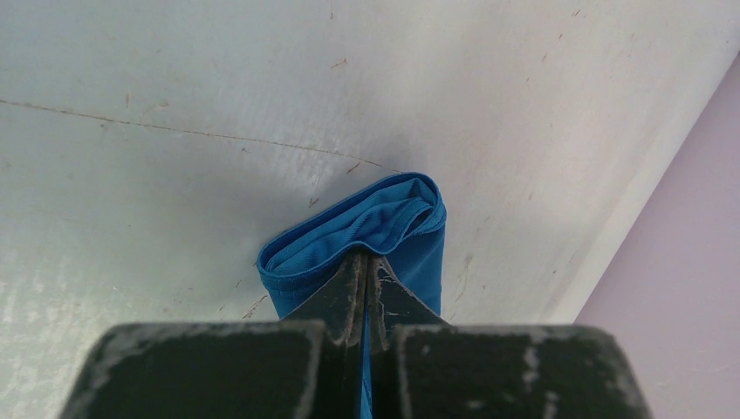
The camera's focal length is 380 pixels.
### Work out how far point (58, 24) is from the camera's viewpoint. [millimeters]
69 mm

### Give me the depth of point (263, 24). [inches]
3.7 in

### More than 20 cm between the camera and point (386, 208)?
No

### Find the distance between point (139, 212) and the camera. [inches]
3.7 in

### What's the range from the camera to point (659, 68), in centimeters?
35.0 cm

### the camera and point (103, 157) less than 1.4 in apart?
No

